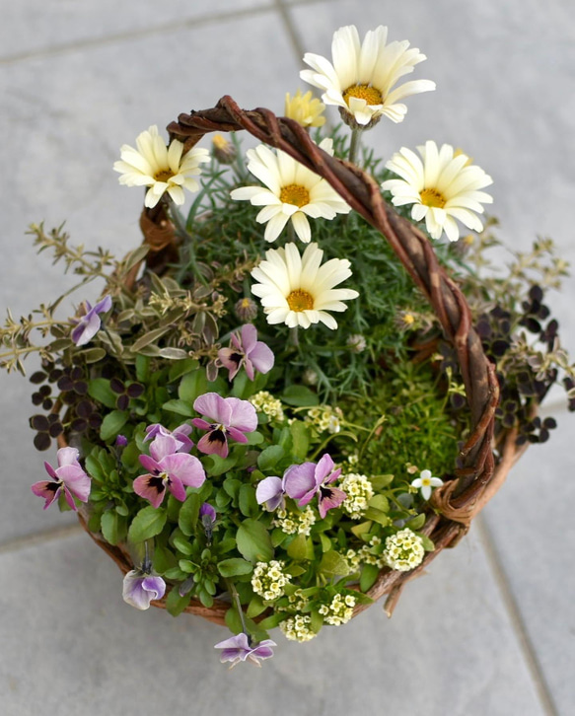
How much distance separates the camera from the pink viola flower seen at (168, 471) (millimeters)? 590 mm
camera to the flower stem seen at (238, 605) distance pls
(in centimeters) 61.5 cm
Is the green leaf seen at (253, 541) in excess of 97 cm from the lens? No
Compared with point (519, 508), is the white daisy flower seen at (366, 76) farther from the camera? No
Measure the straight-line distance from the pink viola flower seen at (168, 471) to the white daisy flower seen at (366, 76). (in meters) 0.228 m
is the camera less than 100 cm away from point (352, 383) Yes
